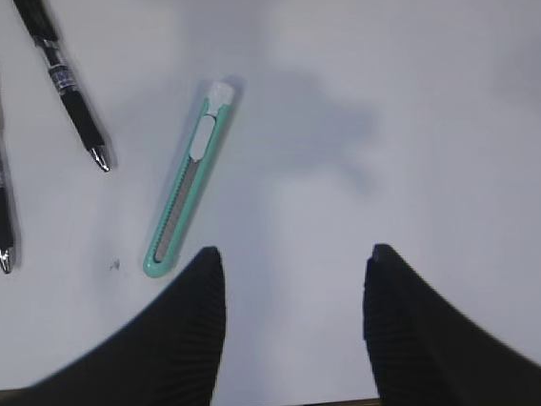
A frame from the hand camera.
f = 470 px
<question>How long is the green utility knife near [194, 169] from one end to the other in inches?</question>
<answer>5.0 in.</answer>
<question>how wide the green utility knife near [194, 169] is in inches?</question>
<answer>0.7 in.</answer>
